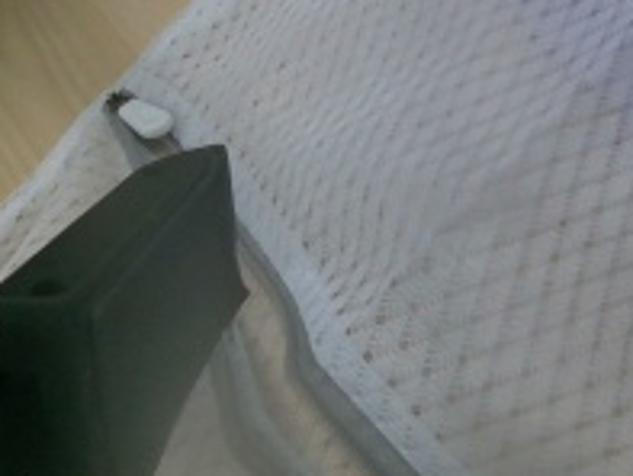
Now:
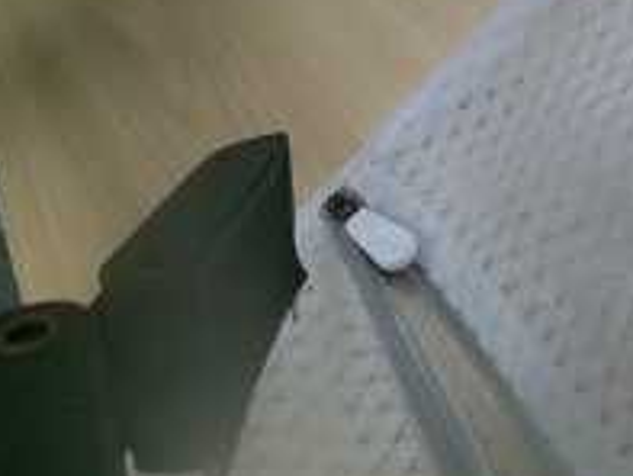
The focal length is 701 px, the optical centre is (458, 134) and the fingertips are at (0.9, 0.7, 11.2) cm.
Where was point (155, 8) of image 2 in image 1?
out of view
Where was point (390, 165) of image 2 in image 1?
[158, 71]
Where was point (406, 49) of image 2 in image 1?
out of view
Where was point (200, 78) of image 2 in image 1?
[14, 24]
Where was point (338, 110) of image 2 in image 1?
[125, 39]
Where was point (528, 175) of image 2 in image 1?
[254, 71]
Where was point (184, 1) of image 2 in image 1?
out of view
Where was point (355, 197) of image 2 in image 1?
[129, 94]
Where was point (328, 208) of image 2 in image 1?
[109, 103]
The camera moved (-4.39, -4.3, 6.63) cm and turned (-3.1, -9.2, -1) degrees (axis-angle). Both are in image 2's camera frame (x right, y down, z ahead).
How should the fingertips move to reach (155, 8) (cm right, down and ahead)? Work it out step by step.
Match in image 1: out of view, so can't triangulate
Depth: about 24.8 cm
Right of the camera = (x - centre x) * depth / focal length = (155 - 458) * 24.8 / 701 = -10.7 cm
Down from the camera = (y - centre y) * depth / focal length = (8 - 134) * 24.8 / 701 = -4.5 cm
From the fingertips = (right, down, depth) - fingertips = (-10.7, -4.5, 24.8) - (0.9, 0.7, 11.2) = (-11.6, -5.2, 13.6) cm
Between the fingers? no
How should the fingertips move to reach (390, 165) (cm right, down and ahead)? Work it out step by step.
Match in image 1: (158, 71)
Lens distortion: small
With the camera's turn undone = (158, 71) rotated by (3.1, 9.2, 1) degrees = (284, 33)
Parallax in y = 33 - 165 = -132 px
Pixels from centre = 33 - 134 = -101 px
Depth = (focal length * move down - pixels from centre * move ahead) / parallax = (701 * (-4.3) - (-101) * 6.63) / (-132) = (-3014.3 - (-669.63)) / (-132) = -2344.67 / (-132) = 17.8 cm
Right of the camera = (x - centre x) * depth / focal length = (390 - 458) * 17.8 / 701 = -1.7 cm
Down from the camera = (y - centre y) * depth / focal length = (165 - 134) * 17.8 / 701 = 0.8 cm
From the fingertips = (right, down, depth) - fingertips = (-1.7, 0.8, 17.8) - (0.9, 0.7, 11.2) = (-2.6, 0.1, 6.6) cm
Between the fingers? no
